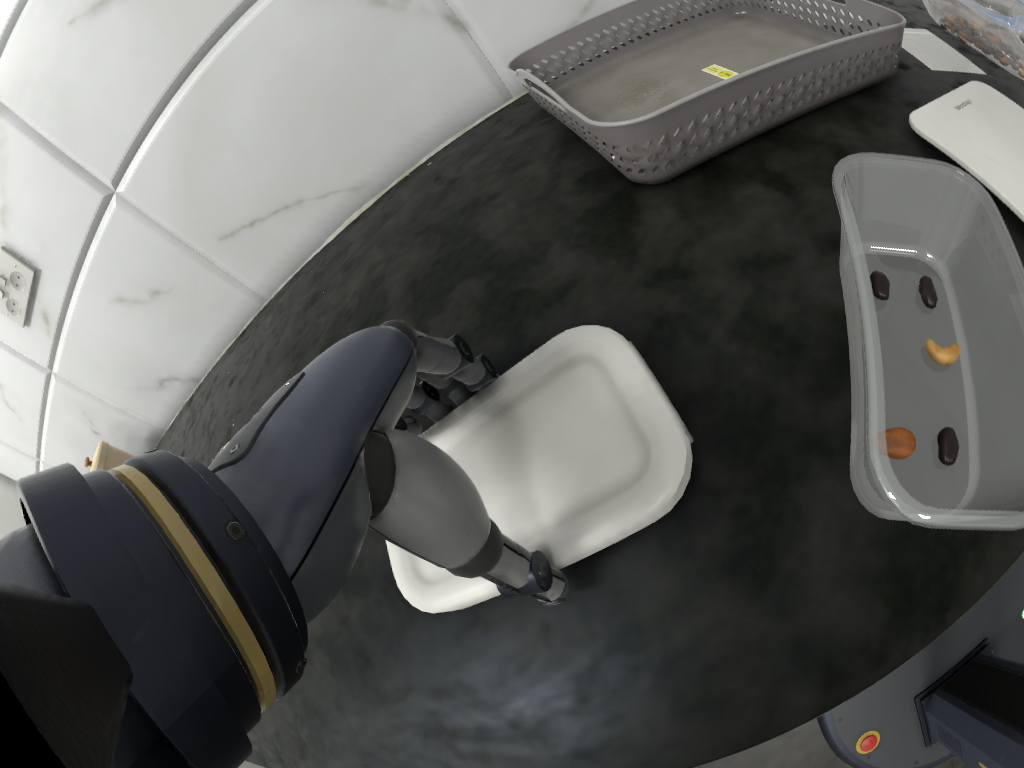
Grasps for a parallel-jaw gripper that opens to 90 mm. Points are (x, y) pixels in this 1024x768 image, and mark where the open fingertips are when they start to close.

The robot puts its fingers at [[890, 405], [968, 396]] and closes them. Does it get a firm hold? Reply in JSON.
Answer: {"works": false, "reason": "misses"}

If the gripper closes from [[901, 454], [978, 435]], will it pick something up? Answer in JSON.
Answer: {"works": true}

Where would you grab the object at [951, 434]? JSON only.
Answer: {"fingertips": [[916, 454], [968, 447]]}

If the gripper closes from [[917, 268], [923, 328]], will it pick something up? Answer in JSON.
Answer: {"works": true}

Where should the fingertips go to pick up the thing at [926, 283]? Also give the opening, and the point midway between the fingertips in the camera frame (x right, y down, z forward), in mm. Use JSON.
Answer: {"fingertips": [[900, 299], [945, 296]], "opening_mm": 32, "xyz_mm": [210, -44, 127]}

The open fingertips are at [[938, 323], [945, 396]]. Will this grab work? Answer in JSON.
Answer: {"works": true}

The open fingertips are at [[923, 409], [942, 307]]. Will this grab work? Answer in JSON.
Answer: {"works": false, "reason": "blocked"}

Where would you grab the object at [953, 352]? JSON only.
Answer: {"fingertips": [[934, 328], [934, 389]]}

